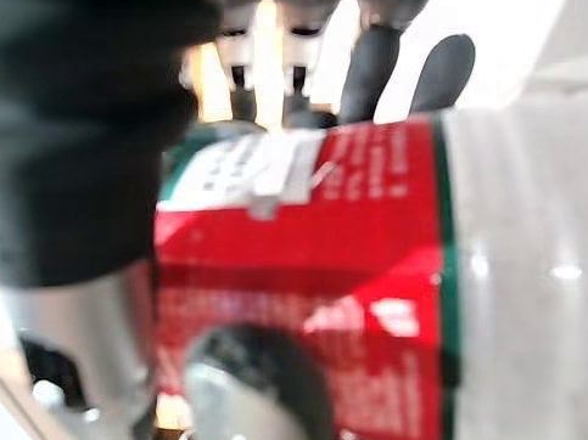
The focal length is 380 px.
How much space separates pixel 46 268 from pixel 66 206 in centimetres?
1.3

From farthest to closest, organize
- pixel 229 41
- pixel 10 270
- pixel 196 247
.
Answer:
1. pixel 229 41
2. pixel 196 247
3. pixel 10 270

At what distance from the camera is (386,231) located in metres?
0.074

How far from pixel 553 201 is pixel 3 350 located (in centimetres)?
12.4

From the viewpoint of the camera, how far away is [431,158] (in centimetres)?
8.2

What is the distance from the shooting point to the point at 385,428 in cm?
8.1

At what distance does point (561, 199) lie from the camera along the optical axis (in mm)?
70

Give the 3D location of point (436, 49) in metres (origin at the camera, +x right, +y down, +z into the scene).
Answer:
(0.048, -0.059, 0.141)

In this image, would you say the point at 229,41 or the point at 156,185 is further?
the point at 229,41

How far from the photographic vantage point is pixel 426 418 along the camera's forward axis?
7.6 centimetres

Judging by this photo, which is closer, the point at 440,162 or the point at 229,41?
the point at 440,162

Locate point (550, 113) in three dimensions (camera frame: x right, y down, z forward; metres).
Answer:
(0.050, -0.021, 0.084)

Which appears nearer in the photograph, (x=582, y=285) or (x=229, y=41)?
(x=582, y=285)

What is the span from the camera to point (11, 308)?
6.3cm

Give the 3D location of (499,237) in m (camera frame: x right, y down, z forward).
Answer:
(0.034, 0.003, 0.069)

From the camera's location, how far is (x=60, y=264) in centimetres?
5.9

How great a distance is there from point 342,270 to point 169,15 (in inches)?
1.98

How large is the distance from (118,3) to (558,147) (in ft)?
0.254

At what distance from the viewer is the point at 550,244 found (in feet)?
0.221

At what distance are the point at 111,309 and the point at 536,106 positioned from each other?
9.4 cm

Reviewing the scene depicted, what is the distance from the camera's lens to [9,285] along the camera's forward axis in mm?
60

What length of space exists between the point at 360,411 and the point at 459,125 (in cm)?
6.2

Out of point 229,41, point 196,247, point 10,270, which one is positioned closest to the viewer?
point 10,270
